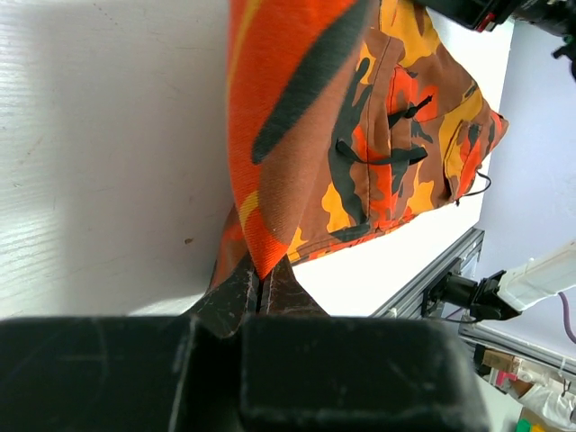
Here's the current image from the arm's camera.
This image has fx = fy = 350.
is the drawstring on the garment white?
No, the drawstring is black.
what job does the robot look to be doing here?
Handling or folding a garment
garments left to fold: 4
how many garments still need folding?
4 garments
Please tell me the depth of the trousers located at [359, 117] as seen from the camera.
0.297 meters
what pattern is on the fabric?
Camouflage
